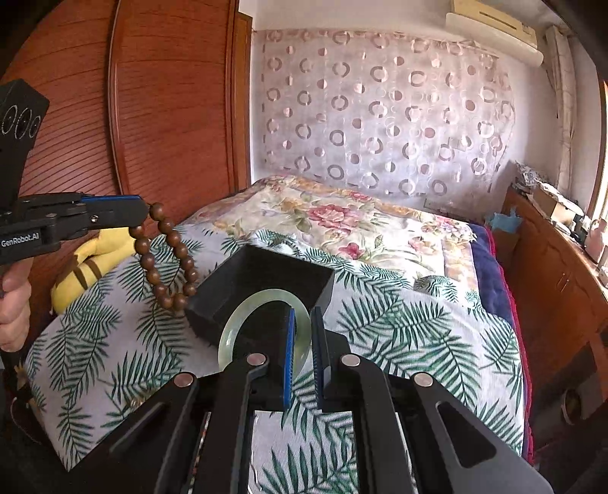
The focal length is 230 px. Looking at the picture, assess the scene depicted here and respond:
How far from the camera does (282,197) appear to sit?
1265mm

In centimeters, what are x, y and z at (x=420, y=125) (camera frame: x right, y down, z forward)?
(94.7, -105.8, 150.4)

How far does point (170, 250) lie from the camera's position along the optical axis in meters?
0.395

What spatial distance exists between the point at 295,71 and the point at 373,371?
90.21 inches

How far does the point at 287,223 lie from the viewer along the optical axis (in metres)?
1.052

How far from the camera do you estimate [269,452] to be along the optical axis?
151mm

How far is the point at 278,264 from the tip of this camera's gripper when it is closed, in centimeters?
17.1

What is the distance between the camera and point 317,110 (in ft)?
5.796

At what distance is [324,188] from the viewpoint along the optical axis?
1.416 m

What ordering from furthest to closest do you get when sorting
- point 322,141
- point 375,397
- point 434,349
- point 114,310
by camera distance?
point 322,141 > point 114,310 > point 434,349 > point 375,397

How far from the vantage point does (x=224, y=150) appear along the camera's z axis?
1.212m

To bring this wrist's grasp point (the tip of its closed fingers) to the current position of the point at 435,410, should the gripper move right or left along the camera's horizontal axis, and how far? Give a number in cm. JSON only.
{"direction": "right", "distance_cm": 3.8}

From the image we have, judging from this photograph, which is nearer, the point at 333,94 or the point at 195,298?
the point at 195,298

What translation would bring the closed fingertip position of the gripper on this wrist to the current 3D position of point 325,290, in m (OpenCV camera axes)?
(0.023, -0.001, 0.119)

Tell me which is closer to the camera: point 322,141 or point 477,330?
point 477,330

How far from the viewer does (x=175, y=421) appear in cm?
4.7

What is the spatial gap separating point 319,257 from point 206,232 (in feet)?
1.530

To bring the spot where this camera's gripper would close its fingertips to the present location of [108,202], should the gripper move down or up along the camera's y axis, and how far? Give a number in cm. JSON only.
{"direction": "up", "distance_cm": 7.0}

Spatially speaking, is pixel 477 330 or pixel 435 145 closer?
pixel 477 330

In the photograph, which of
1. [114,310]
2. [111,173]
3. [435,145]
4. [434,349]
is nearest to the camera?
[434,349]

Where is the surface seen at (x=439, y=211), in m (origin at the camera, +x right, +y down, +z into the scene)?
(1.203, -0.398, 1.794)

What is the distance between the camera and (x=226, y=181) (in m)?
1.322

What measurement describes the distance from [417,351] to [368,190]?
6.425 ft

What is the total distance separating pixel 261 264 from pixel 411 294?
0.218m

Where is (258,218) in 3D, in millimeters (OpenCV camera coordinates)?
(-204, -175, 1051)

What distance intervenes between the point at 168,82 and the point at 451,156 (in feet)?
6.535

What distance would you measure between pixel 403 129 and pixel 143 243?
6.587 ft
